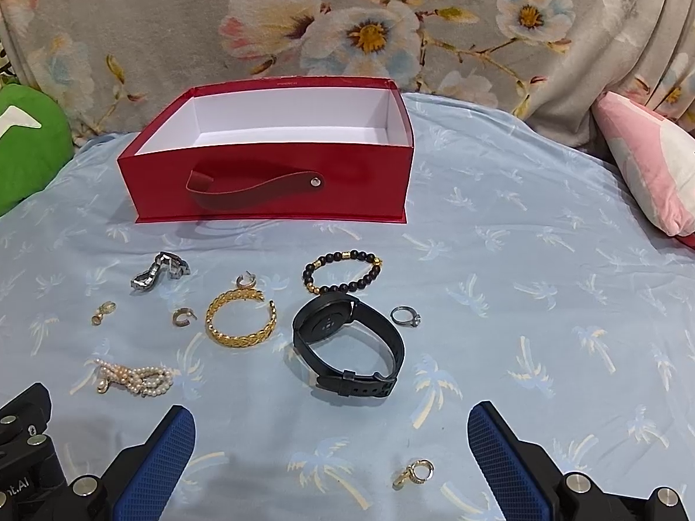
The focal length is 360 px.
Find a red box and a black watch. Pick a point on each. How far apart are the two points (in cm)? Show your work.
Red box: at (273, 147), depth ≈ 32.4 cm
Black watch: at (331, 310), depth ≈ 25.2 cm
Difference in the image plane ≈ 16.9 cm
Depth difference = 32.4 − 25.2 = 7.2 cm
Straight-line distance = √(difference in the image plane² + depth difference²) = √(16.9² + 7.2²) = 18.4 cm
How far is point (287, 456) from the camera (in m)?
0.21
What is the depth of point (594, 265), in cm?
35.1
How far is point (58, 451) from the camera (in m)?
0.20
